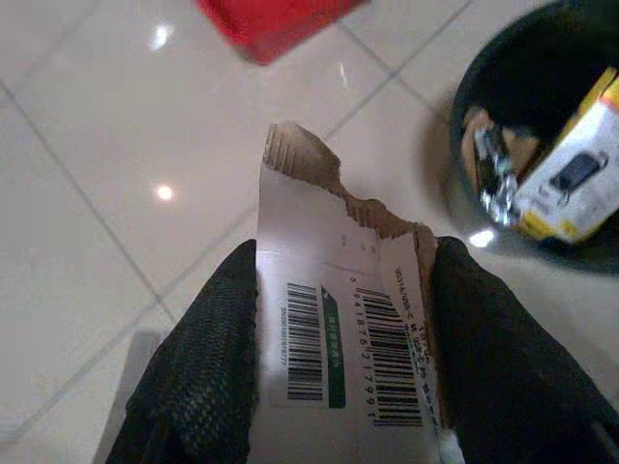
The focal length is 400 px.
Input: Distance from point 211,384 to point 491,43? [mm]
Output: Roughly 421 millimeters.
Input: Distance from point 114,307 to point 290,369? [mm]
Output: Roughly 697 millimeters.
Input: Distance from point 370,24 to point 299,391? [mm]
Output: Roughly 664 millimeters.
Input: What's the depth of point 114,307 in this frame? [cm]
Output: Roughly 67.8 centimeters.
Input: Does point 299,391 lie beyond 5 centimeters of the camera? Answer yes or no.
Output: Yes.
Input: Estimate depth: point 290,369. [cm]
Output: Roughly 7.9 centimeters.
